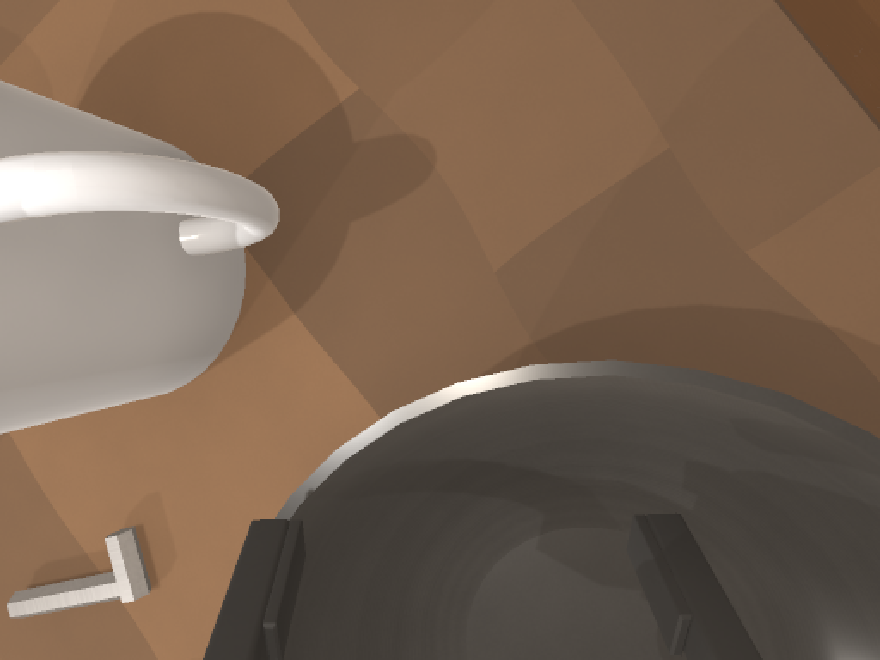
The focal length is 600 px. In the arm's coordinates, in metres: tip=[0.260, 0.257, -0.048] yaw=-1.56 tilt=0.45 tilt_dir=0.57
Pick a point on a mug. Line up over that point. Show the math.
Mug: pixel (110, 272)
Going straight down, the gripper lands at: (493, 475)
Offset right in the picture ≈ -0.081 m
Offset up in the picture ≈ 0.054 m
Picture right, in the arm's axes = (cos(yaw), sin(yaw)) = (cos(-1.56), sin(-1.56)) = (0.011, -1.000)
Picture up, in the arm's axes = (-sin(yaw), cos(yaw)) = (1.000, 0.011)
Move = offset right × picture right + offset up × picture up = -0.081 × (0.011, -1.000) + 0.054 × (1.000, 0.011) = (0.053, 0.082) m
New position = tip + move = (0.260, 0.257) + (0.053, 0.082) = (0.313, 0.339) m
Length of the move = √(0.053² + 0.082²) = 0.098 m
Lined up to begin with (within 0.02 m)? 0.098 ≥ 0.02, so no
